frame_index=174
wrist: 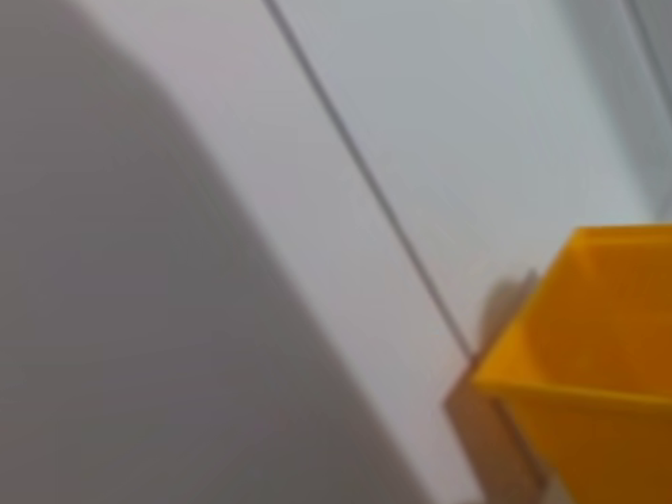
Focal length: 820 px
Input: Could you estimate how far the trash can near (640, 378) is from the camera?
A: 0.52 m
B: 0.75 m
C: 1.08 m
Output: A
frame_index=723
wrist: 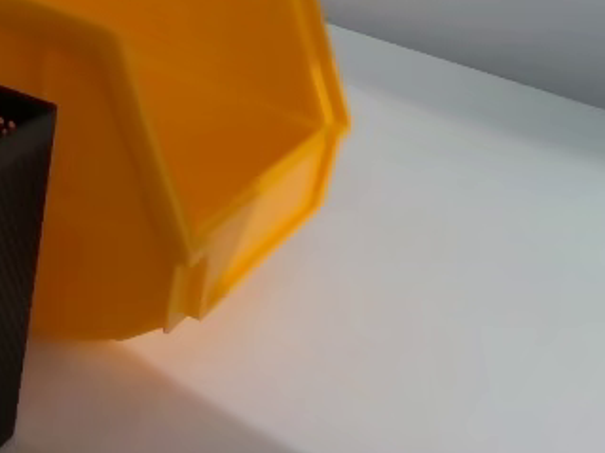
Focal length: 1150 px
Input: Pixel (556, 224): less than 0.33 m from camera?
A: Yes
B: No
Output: B
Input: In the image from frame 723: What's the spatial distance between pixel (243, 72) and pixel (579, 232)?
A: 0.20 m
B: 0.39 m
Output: A
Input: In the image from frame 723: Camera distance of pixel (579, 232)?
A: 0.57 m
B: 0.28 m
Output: A
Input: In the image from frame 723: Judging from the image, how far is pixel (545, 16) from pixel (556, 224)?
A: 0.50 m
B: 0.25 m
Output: B
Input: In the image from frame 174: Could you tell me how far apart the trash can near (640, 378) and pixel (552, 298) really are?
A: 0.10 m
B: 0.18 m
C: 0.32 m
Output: A
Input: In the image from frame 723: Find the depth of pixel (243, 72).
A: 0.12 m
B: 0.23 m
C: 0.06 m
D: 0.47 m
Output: D
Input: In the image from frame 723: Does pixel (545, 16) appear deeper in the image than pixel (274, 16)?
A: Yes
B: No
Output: A
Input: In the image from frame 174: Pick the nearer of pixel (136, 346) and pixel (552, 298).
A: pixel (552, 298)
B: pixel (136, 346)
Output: B
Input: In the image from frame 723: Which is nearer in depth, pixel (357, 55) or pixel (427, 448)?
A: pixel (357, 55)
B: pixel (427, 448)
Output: B
